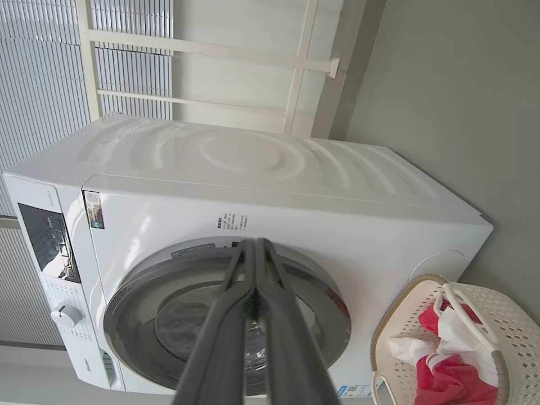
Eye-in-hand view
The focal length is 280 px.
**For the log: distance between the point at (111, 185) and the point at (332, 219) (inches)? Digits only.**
13.2

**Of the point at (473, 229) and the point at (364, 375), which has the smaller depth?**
point at (473, 229)

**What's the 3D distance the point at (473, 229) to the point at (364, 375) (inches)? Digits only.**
16.8

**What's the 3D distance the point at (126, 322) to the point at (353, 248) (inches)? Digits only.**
16.0

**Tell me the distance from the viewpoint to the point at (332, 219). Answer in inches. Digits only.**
17.1

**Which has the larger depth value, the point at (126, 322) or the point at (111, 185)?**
point at (126, 322)

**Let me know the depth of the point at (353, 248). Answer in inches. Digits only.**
18.4

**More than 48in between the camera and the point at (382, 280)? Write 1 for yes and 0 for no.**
0

